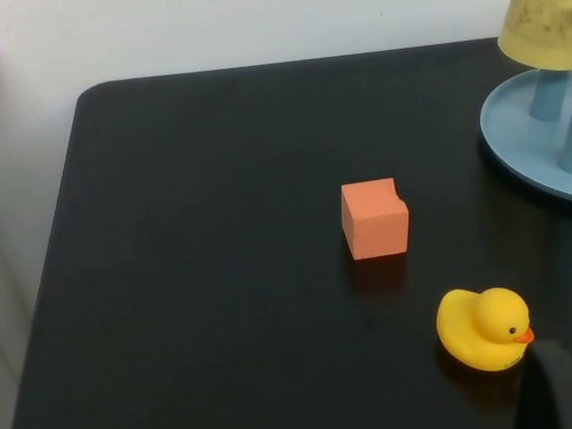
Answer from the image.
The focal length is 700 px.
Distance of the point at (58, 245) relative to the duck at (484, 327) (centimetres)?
about 29.9 cm
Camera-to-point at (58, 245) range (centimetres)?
about 50.9 cm
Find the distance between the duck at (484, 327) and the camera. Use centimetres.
about 38.6 cm
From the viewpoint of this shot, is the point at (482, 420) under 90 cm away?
yes
